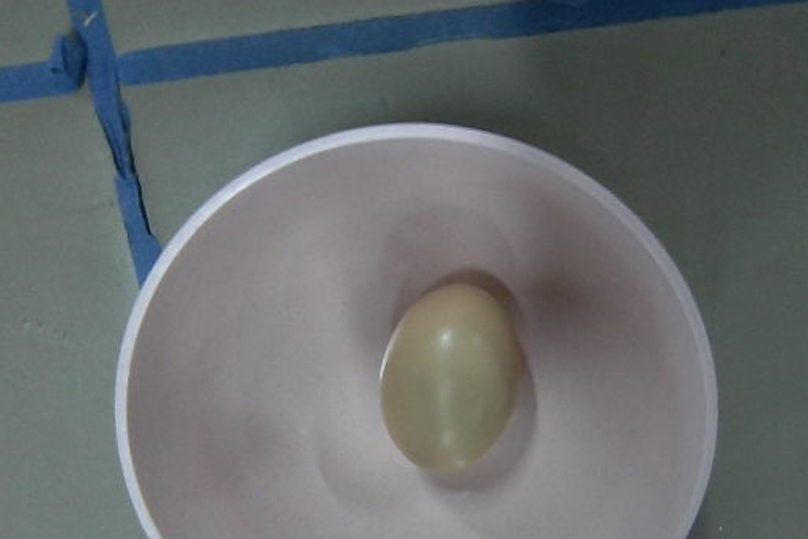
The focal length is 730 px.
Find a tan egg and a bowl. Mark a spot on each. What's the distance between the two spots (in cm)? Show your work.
Tan egg: at (451, 374), depth ≈ 20.1 cm
Bowl: at (279, 501), depth ≈ 21.9 cm
Offset across the image ≈ 6.5 cm
Depth offset = 21.9 - 20.1 = 1.8 cm
Total distance = sqrt(offset across the image^2 + depth offset^2) = sqrt(6.5^2 + 1.8^2) = 6.7 cm
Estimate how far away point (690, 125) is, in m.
0.22
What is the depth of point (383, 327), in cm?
22.2
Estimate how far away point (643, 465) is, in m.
0.21
